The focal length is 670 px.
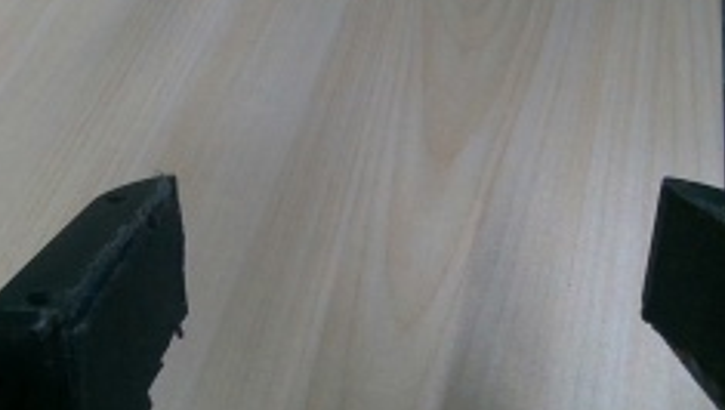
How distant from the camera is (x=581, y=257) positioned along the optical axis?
0.16m

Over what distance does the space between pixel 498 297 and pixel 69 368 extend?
0.10 metres

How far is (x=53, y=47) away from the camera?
18.2 centimetres

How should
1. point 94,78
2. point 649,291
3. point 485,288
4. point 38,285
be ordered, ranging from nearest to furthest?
1. point 38,285
2. point 649,291
3. point 485,288
4. point 94,78

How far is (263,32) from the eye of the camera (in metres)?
0.19

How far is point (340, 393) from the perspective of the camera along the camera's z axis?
14.1 cm

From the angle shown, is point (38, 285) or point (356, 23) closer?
point (38, 285)

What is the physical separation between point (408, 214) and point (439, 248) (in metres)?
0.01

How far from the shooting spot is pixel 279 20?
18.9 cm

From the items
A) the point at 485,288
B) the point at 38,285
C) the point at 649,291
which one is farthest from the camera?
the point at 485,288

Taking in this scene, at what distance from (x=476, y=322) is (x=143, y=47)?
11.5cm

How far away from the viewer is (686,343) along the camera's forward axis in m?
0.09

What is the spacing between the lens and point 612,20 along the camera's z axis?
192 millimetres

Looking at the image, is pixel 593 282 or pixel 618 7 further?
pixel 618 7

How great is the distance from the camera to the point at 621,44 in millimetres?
188

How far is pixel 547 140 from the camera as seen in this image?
172mm

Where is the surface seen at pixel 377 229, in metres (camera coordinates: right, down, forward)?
(0.004, 0.006, 0.159)

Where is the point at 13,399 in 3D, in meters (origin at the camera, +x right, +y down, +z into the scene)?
(-0.035, 0.020, 0.068)

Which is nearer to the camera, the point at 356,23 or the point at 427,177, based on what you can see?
the point at 427,177

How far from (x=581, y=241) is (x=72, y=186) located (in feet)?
0.40

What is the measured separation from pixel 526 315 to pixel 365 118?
0.06 m

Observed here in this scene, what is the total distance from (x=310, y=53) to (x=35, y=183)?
7.8cm

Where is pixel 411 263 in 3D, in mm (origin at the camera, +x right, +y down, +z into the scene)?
(11, 13, 155)
